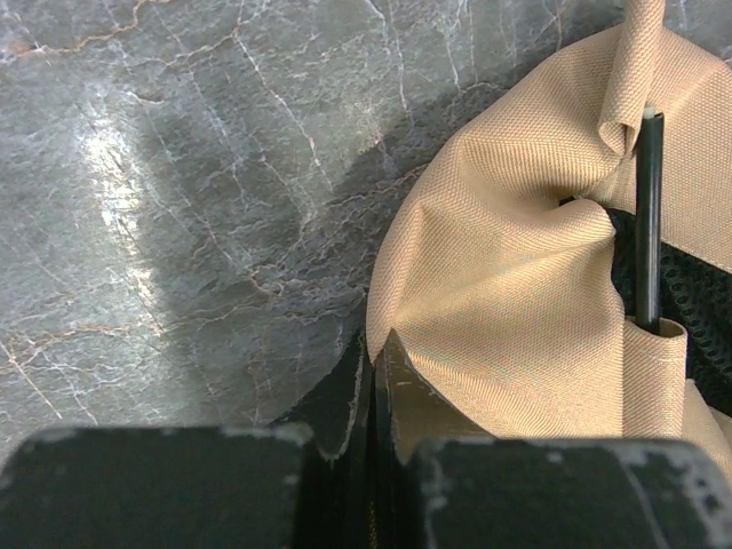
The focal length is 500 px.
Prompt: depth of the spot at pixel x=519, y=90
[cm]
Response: 12.6

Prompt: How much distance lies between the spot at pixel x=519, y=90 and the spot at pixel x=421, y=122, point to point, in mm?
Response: 26

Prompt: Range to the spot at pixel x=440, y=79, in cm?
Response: 12.5

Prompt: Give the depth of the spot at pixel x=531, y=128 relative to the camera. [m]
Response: 0.121

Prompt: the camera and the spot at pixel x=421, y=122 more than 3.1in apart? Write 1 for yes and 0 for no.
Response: 1

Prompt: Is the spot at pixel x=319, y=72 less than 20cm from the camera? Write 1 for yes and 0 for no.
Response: 1

